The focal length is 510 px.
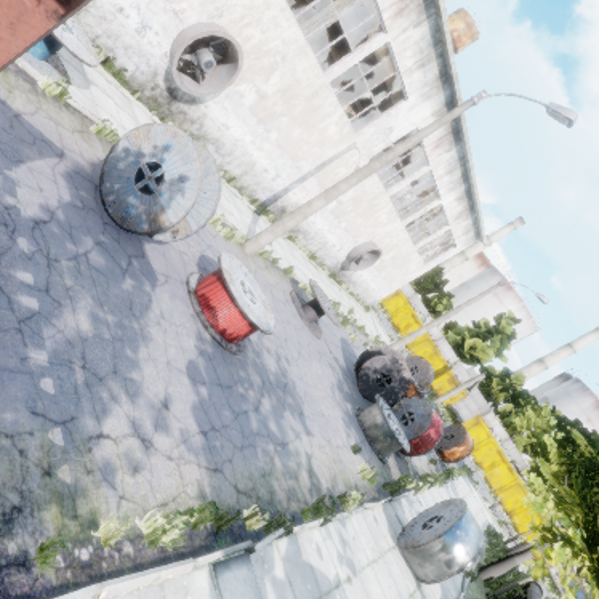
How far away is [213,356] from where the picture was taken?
1020 cm

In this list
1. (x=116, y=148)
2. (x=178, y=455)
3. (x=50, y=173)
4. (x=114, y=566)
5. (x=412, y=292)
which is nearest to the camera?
(x=114, y=566)

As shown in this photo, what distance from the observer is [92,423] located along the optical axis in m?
6.17

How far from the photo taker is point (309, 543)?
9682 mm

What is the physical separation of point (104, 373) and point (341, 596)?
6037mm

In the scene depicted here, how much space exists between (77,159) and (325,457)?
875 centimetres

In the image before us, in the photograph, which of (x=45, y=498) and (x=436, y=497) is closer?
(x=45, y=498)

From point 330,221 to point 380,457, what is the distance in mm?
12739

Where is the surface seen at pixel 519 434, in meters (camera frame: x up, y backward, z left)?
(-13.23, -54.37, -22.19)

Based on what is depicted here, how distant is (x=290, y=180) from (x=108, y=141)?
11.6m

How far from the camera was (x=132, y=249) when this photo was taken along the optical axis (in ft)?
31.0

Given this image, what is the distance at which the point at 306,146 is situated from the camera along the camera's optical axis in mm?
20462

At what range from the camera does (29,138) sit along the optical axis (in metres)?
8.18

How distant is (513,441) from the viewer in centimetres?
5408

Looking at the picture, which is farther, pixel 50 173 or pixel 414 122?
pixel 414 122

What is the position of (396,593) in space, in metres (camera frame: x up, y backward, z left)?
(-6.34, -12.24, -2.11)

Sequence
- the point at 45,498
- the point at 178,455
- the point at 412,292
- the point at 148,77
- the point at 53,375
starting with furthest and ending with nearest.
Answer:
the point at 412,292 > the point at 148,77 > the point at 178,455 > the point at 53,375 > the point at 45,498

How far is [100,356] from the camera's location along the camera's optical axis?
22.8 ft

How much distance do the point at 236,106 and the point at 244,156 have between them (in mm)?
2559

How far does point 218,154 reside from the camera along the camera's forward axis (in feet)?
61.5

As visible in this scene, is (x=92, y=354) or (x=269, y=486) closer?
(x=92, y=354)

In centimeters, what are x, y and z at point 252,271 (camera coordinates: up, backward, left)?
(97, -1614, 151)

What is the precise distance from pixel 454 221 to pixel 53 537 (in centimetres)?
3147
